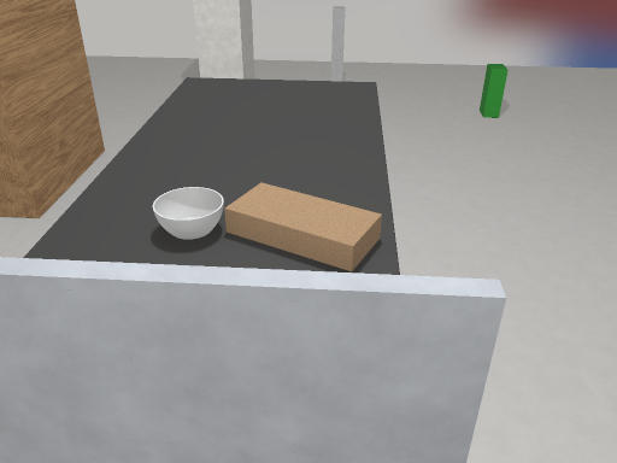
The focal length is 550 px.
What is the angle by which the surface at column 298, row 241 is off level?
90 degrees

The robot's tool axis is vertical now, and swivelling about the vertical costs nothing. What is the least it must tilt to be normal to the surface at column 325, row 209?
0 degrees

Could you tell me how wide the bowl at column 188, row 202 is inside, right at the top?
11 cm

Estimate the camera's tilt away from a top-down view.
59 degrees

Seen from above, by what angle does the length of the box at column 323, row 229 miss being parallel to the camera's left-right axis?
29 degrees

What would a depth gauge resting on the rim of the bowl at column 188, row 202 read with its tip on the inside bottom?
5 cm

